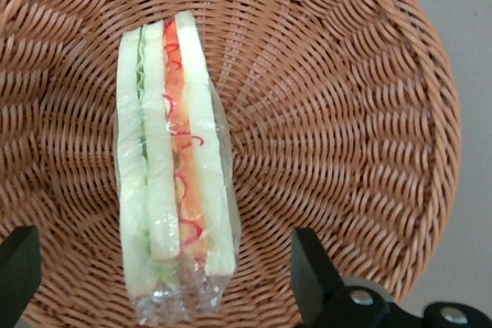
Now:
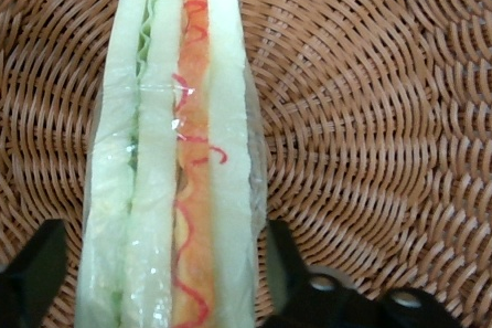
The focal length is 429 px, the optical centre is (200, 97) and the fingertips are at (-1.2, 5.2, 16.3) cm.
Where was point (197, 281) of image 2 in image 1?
[193, 215]
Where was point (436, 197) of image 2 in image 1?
[370, 160]
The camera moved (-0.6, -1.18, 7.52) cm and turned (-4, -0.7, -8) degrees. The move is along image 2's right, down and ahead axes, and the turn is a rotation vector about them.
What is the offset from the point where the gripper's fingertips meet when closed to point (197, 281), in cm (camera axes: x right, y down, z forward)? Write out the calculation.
Same point in image 1: (193, 215)
Lens distortion: small
With the camera's turn undone = (193, 215) rotated by (4, 0.7, 8) degrees = (184, 182)
Disparity in y = 182 - 281 = -99 px
Pixels from centre = 182 - 97 = 85 px
Depth = (focal length * move down - pixels from centre * move ahead) / disparity = (429 * (-1.18) - 85 * 7.52) / (-99) = (-506.22 - 639.2) / (-99) = -1145.42 / (-99) = 11.6 cm
Right of the camera = (x - centre x) * depth / focal length = (197 - 200) * 11.6 / 429 = -0.1 cm
Down from the camera = (y - centre y) * depth / focal length = (281 - 97) * 11.6 / 429 = 5.0 cm
From the fingertips = (right, down, depth) - fingertips = (-0.1, 5.0, 11.6) - (-1.2, 5.2, 16.3) = (1.1, -0.2, -4.7) cm
Would the fingertips close on that exact spot? maybe
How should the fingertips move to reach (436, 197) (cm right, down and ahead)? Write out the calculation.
Same point in image 1: (370, 160)
Lens distortion: small
With the camera's turn undone = (370, 160) rotated by (4, 0.7, 8) degrees = (366, 153)
Disparity in x = 366 - 436 = -70 px
Pixels from centre = 366 - 200 = 166 px
Depth = (focal length * move right - pixels from centre * move ahead) / disparity = (429 * (-0.6) - 166 * 7.52) / (-70) = (-257.4 - 1248.32) / (-70) = -1505.72 / (-70) = 21.5 cm
Right of the camera = (x - centre x) * depth / focal length = (436 - 200) * 21.5 / 429 = 11.8 cm
Down from the camera = (y - centre y) * depth / focal length = (197 - 97) * 21.5 / 429 = 5.0 cm
From the fingertips = (right, down, depth) - fingertips = (11.8, 5.0, 21.5) - (-1.2, 5.2, 16.3) = (13.0, -0.2, 5.2) cm
Would the fingertips close on that exact spot? no
